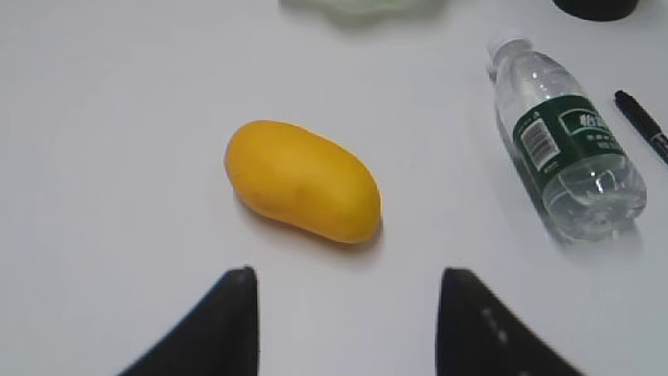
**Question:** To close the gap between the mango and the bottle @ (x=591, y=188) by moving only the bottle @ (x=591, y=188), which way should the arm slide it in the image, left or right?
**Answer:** left

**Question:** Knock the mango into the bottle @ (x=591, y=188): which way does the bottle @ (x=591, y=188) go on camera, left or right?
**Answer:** right

